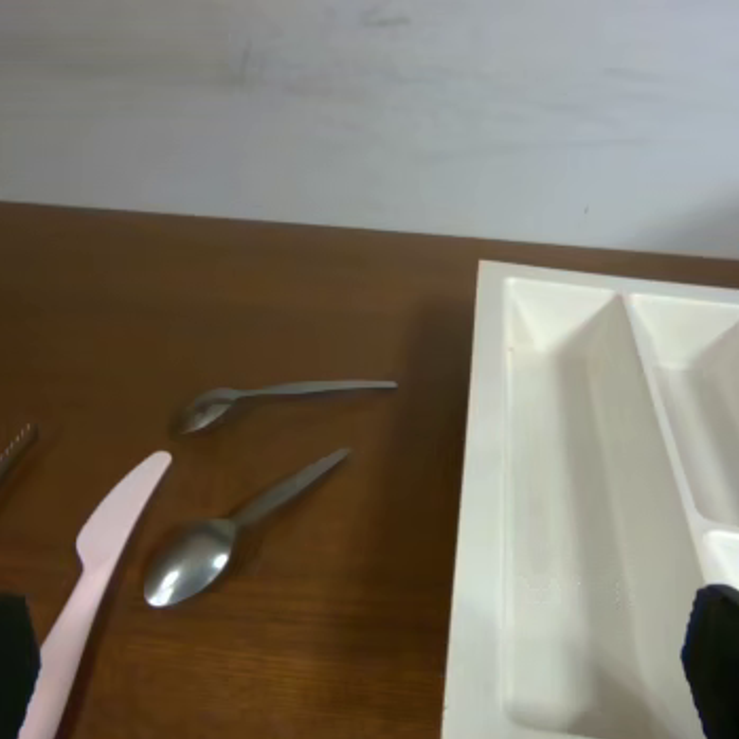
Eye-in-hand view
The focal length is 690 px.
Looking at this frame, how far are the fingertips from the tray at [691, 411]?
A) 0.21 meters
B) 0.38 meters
B

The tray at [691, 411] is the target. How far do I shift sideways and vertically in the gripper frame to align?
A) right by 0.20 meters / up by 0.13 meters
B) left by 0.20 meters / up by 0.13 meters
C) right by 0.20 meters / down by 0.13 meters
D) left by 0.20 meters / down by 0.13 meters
C

